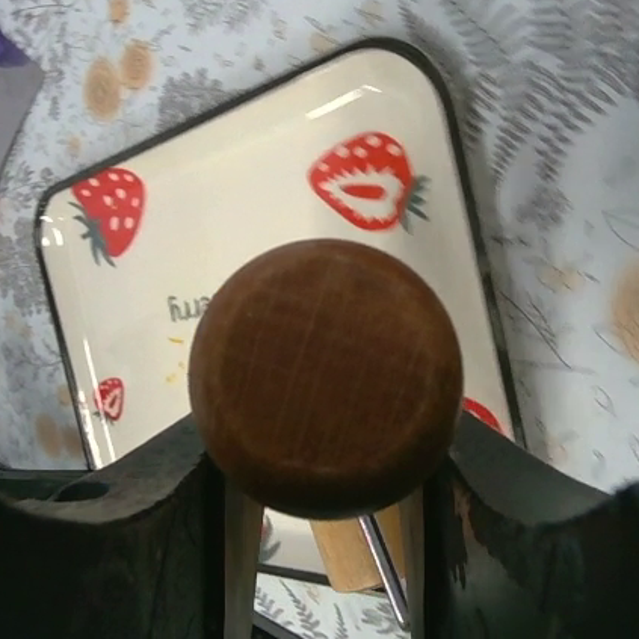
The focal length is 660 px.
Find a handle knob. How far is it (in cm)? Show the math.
Pixel: (324, 375)
Opposite edges: (325, 239), (325, 520)
Span in the image = 520 - 239 = 281 px
True span: about 3.5 cm
Distance = focal length * true span / span in the image = 660 * 3.5 / 281 = 8.2 cm
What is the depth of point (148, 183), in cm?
41.6
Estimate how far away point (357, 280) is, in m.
0.081
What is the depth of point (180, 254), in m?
0.409
